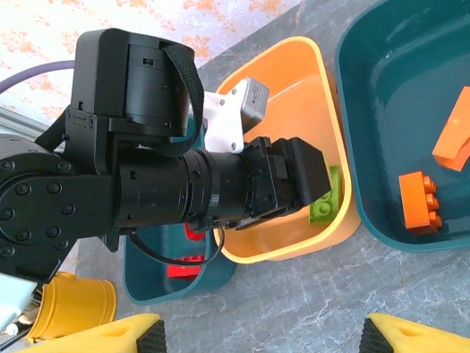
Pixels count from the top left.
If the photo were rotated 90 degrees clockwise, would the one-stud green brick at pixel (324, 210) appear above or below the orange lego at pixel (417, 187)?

Above

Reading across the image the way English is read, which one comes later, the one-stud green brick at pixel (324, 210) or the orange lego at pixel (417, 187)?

The orange lego

